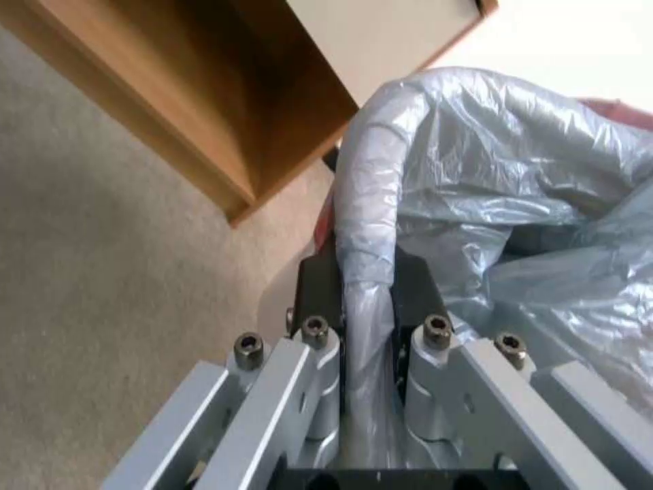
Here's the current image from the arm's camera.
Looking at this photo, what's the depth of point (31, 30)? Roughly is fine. about 0.37 metres
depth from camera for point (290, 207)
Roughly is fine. about 0.73 metres
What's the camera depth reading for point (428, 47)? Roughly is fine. about 0.36 metres
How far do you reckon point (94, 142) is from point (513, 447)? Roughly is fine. about 0.50 metres
